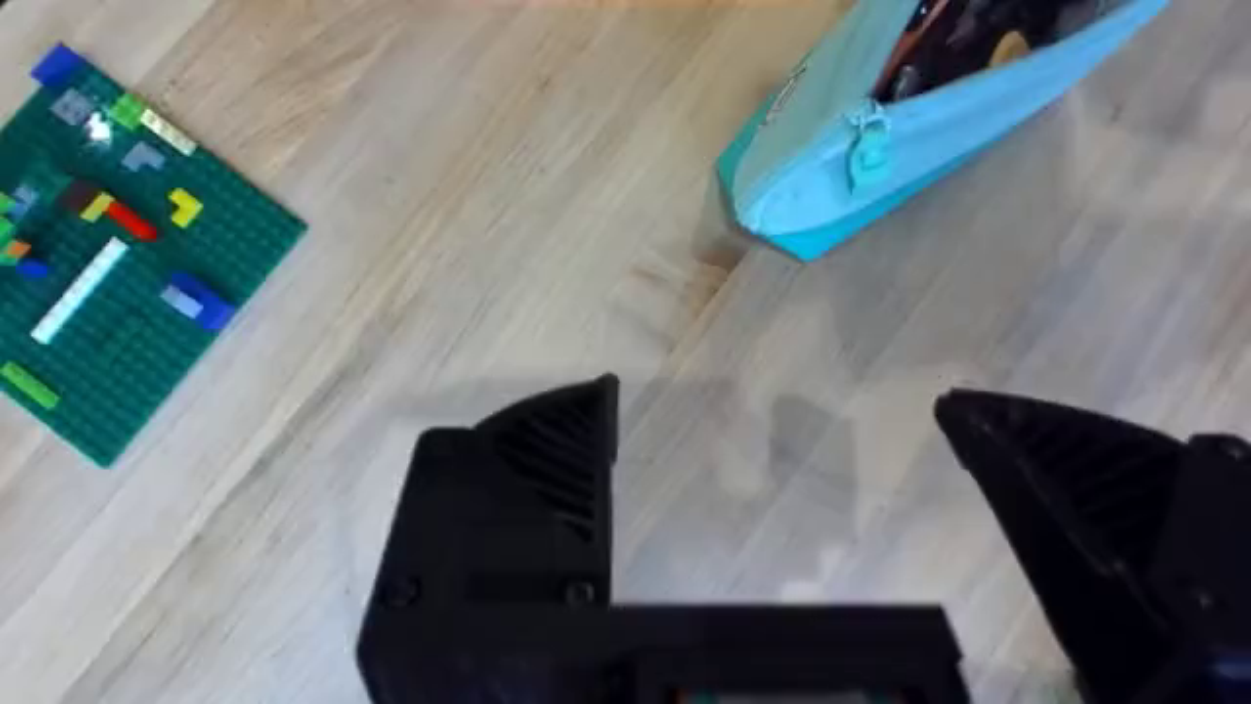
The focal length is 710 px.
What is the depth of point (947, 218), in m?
0.397
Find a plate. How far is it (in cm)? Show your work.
Location: (118, 255)
Edges: (37, 340), (122, 241)
Apparent size = √((122 − 37)² + (340 − 241)²) = 130 px
Real size ≈ 6.7 cm
Distance = focal length × real size / apparent size = 710 × 6.7 / 130 = 36.6 cm
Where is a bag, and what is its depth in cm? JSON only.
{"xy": [939, 118], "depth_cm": 31.7}
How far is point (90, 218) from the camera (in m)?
0.367
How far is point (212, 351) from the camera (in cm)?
37.5
